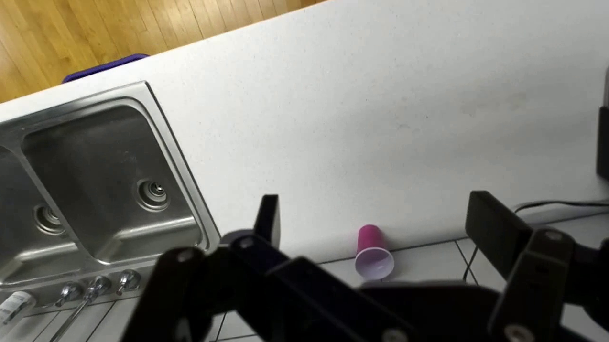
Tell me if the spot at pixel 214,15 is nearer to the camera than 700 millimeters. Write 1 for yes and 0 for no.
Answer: 0
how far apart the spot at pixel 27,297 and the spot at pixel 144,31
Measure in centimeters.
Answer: approximately 113.2 centimeters
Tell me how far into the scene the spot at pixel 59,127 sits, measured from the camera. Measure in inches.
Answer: approximately 36.1 inches
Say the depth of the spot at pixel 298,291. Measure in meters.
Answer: approximately 0.084 meters
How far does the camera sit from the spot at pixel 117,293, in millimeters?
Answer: approximately 1028 millimeters
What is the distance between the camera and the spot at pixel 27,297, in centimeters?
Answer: approximately 108.8 centimeters
